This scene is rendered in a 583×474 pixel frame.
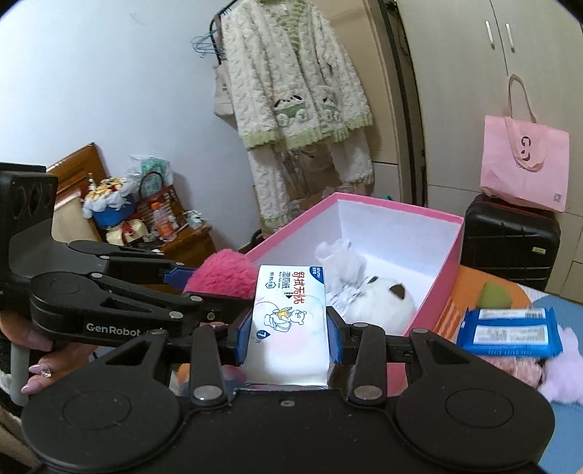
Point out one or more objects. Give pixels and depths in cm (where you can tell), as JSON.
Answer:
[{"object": "blue wipes pack", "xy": [510, 332], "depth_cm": 20.9}, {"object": "pinkish-brown plush", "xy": [517, 371]}, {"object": "white plush cat", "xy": [379, 302], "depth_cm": 27.1}, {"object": "lilac plush", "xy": [561, 379]}, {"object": "patchwork table", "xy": [568, 412]}]

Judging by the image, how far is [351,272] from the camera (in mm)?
382

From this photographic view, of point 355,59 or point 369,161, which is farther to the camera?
point 369,161

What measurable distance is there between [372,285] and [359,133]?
40.25 inches

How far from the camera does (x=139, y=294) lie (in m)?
0.126

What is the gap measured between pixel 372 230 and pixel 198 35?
1.470 meters

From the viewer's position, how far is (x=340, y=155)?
3.869 feet

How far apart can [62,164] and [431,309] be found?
1.396 metres

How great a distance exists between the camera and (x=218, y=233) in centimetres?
158.9

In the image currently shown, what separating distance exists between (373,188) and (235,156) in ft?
2.617

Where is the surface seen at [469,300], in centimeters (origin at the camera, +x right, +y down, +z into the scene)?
(24.8, 6.4, 30.8)

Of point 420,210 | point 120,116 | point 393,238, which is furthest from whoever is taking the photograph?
point 120,116

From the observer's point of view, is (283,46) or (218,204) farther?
(218,204)

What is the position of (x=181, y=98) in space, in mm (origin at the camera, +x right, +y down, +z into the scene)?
(-555, -813, 1185)

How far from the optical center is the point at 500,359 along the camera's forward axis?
0.642ft

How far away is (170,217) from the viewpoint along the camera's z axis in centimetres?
110.7

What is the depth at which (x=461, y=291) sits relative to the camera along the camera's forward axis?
32.6 cm

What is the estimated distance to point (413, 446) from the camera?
37mm
